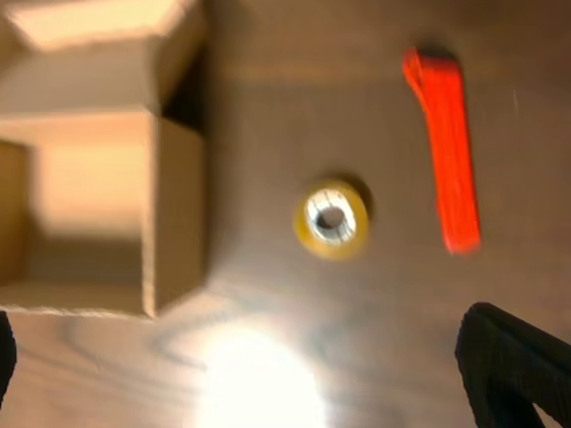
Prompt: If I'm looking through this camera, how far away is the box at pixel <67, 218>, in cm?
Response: Roughly 42.3 cm.

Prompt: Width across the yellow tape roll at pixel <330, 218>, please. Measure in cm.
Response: Roughly 5.4 cm.

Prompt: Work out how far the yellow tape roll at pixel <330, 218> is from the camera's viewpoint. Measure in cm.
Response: Roughly 35.1 cm.

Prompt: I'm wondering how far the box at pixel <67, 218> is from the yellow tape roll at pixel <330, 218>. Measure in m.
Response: Roughly 0.245 m.

